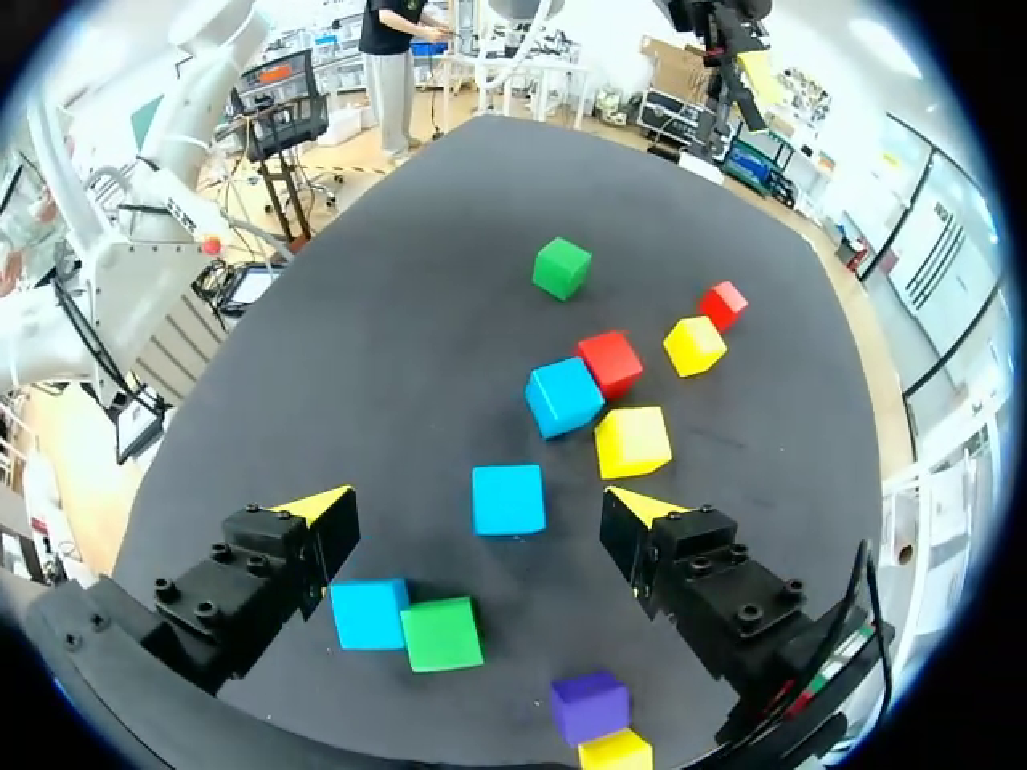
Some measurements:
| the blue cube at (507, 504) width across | 3.1 cm |
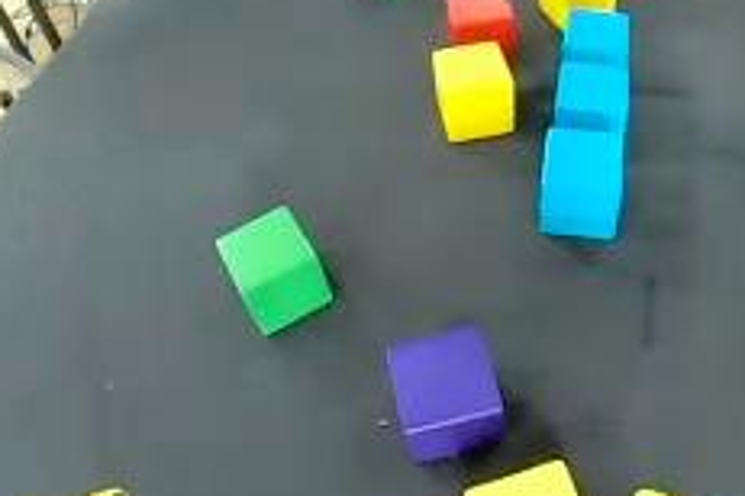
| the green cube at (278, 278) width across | 2.9 cm |
